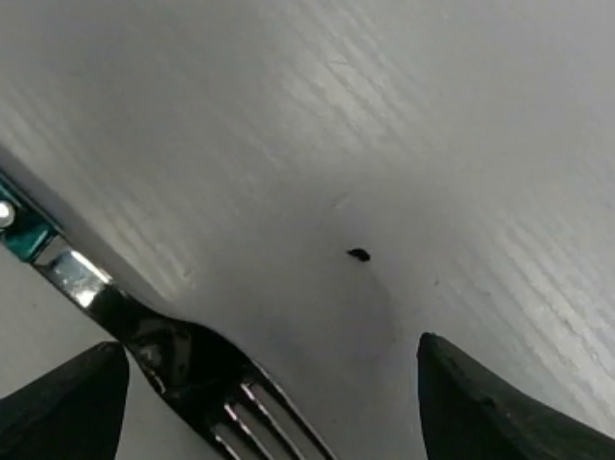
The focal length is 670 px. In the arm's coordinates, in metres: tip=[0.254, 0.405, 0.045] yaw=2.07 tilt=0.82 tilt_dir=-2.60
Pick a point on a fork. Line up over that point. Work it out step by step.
Fork: at (87, 280)
Where the gripper would land: (275, 343)
Gap right in the image ≈ -0.046 m
Gap up in the image ≈ 0.016 m
Image right, in the arm's axes = (cos(yaw), sin(yaw)) = (cos(2.07), sin(2.07)) = (-0.479, 0.878)
Image up, in the arm's axes = (-sin(yaw), cos(yaw)) = (-0.878, -0.479)
Move = gap right · image right + gap up · image up = -0.046 · (-0.479, 0.878) + 0.016 · (-0.878, -0.479) = (0.008, -0.048) m
Target = tip + move = (0.254, 0.405) + (0.008, -0.048) = (0.262, 0.357) m
Length of the move = √(0.008² + (-0.048)²) = 0.049 m
Lined up before moving (within 0.02 m)? 0.049 ≥ 0.02, so no
